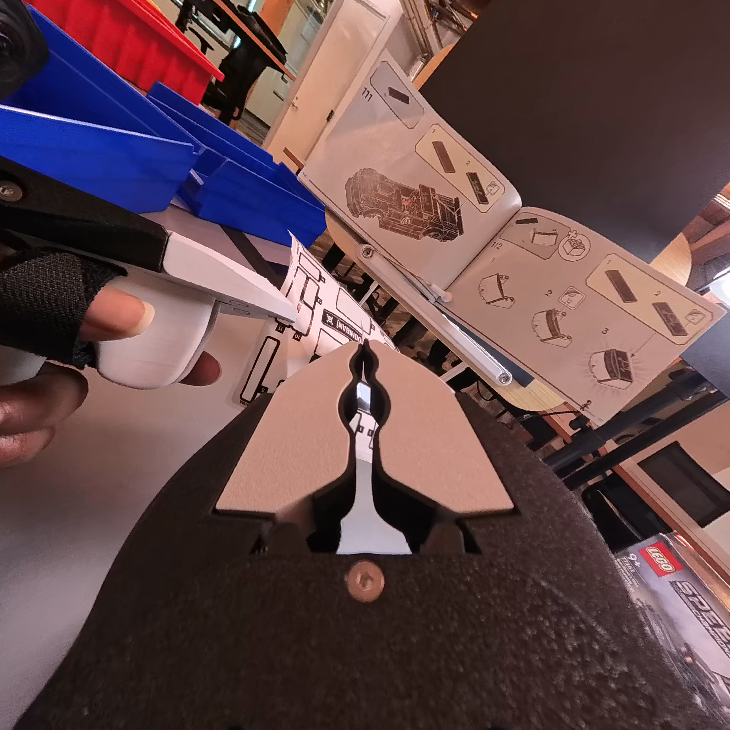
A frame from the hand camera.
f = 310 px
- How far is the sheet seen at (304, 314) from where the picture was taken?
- The sheet seen at (304, 314) sits about 14.9 centimeters away.
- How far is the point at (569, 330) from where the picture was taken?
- The point at (569, 330) sits about 27.3 centimeters away.
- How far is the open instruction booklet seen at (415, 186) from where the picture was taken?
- The open instruction booklet seen at (415, 186) sits about 29.5 centimeters away.
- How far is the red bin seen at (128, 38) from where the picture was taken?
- The red bin seen at (128, 38) sits about 48.2 centimeters away.
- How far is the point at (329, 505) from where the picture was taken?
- The point at (329, 505) sits about 6.9 centimeters away.
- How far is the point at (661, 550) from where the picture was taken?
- The point at (661, 550) sits about 38.0 centimeters away.
